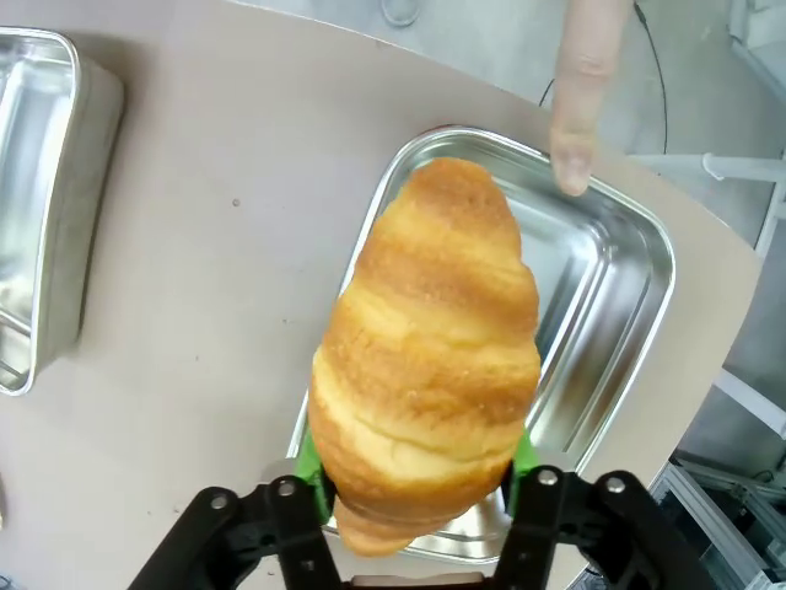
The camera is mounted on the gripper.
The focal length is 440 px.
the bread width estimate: 53 millimeters.
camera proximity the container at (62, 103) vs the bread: The bread.
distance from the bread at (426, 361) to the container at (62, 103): 247 millimeters.
